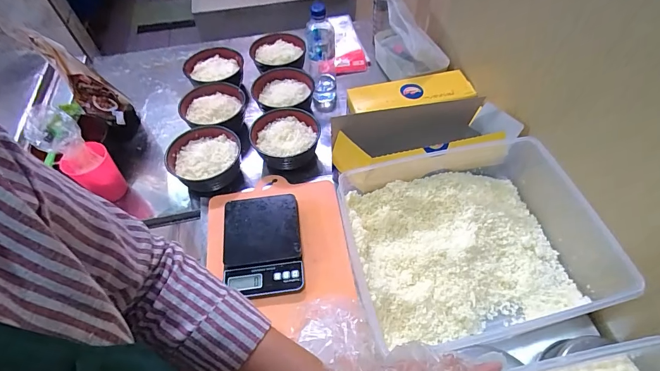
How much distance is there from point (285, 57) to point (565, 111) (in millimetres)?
627

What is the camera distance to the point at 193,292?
1.153ft

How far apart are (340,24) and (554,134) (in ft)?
2.16

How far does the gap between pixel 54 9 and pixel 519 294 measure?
1955 millimetres

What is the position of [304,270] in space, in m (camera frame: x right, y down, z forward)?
(-0.042, 0.144, 0.607)

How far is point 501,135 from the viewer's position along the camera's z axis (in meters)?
0.61

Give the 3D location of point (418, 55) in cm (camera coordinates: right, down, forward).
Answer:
(20.3, -29.7, 80.8)

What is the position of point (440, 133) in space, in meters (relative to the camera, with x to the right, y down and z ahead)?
(0.214, -0.101, 0.686)

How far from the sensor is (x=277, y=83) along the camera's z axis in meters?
0.86

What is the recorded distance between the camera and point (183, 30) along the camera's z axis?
84.34 inches

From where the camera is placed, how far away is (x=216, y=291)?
36.3 cm

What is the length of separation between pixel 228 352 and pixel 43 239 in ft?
0.62

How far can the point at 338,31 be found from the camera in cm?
98.4

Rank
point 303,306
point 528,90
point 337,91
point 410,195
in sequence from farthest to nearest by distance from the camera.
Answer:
point 337,91, point 528,90, point 410,195, point 303,306

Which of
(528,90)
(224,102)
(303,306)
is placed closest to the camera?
(303,306)

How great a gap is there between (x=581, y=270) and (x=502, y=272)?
0.387ft

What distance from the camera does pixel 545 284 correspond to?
22.34 inches

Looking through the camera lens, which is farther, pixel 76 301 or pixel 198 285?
pixel 198 285

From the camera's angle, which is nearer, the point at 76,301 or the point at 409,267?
the point at 76,301

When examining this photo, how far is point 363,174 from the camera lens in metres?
0.60

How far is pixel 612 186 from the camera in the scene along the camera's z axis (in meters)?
0.51

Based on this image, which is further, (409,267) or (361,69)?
(361,69)

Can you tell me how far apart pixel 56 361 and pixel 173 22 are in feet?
7.79
